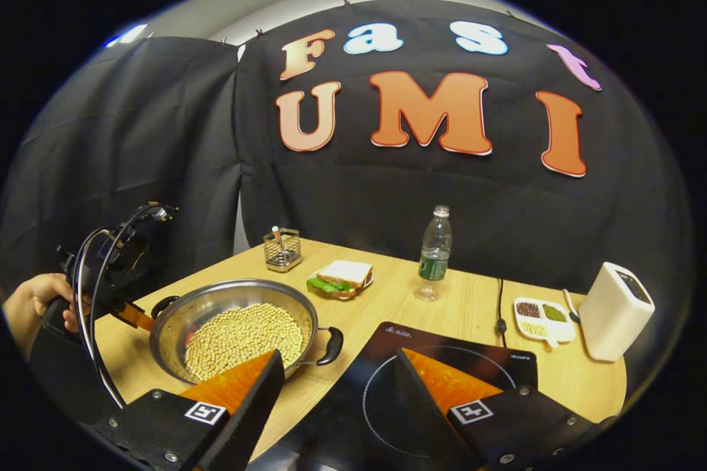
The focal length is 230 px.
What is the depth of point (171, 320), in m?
0.314
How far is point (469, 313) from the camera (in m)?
0.435
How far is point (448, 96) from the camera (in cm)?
40.8
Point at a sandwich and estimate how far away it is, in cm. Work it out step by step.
Pixel: (342, 277)
Edge pixels: (314, 275), (367, 282)
Apparent size = √((367 - 314)² + (282 - 275)²) = 53 px
True size ≈ 11.7 cm
Depth = focal length · true size / apparent size = 230 · 11.7 / 53 = 50.8 cm
